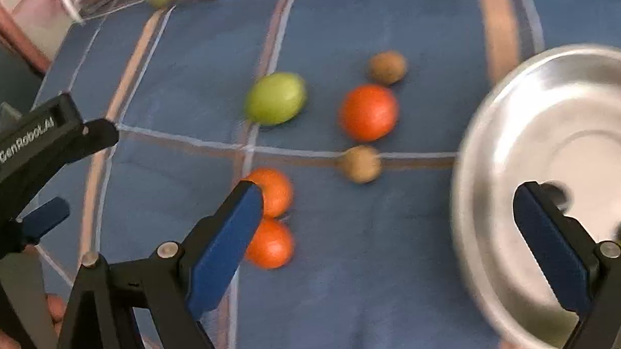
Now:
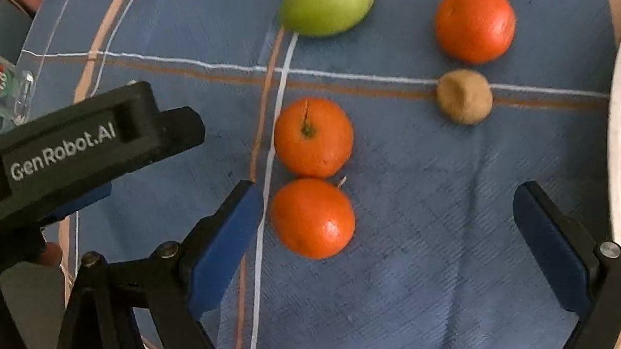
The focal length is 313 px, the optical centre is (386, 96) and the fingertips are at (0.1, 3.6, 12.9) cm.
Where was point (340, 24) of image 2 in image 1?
[283, 117]
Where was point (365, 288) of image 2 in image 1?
[302, 291]
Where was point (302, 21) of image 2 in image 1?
[259, 114]
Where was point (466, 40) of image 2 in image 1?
[357, 127]
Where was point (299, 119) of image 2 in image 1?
[258, 179]
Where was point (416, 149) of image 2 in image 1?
[333, 199]
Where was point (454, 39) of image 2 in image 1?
[350, 126]
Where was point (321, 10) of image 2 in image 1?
[271, 108]
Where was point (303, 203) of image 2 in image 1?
[259, 231]
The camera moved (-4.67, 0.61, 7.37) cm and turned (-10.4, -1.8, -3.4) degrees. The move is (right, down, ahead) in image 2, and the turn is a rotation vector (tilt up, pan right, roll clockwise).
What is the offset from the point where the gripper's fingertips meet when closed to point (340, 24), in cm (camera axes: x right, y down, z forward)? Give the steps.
Same point in image 1: (283, 117)
Lens distortion: too large to triangulate
Depth: about 14.9 cm
Right of the camera = (x - centre x) * depth / focal length = (340 - 386) * 14.9 / 313 = -2.2 cm
Down from the camera = (y - centre y) * depth / focal length = (24 - 96) * 14.9 / 313 = -3.4 cm
From the fingertips = (right, down, depth) - fingertips = (-2.2, -3.4, 14.9) - (0.1, 3.6, 12.9) = (-2.3, -7.0, 2.0) cm
Would the fingertips close on that exact spot? no
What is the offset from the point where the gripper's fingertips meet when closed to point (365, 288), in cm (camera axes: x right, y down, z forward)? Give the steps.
Same point in image 1: (302, 291)
Lens distortion: too large to triangulate
Depth: about 12.2 cm
Right of the camera: about -0.9 cm
Down from the camera: about 8.7 cm
From the fingertips = (right, down, depth) - fingertips = (-0.9, 8.7, 12.2) - (0.1, 3.6, 12.9) = (-1.0, 5.1, -0.7) cm
Would the fingertips close on that exact spot? no
